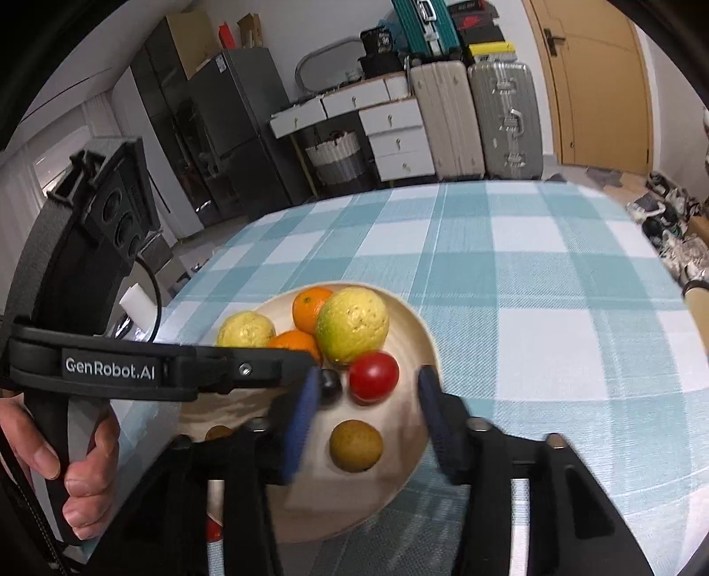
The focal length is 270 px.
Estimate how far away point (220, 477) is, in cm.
7.1
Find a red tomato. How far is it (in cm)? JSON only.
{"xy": [373, 376], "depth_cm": 15.0}
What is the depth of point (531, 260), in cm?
22.0
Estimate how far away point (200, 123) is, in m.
1.668
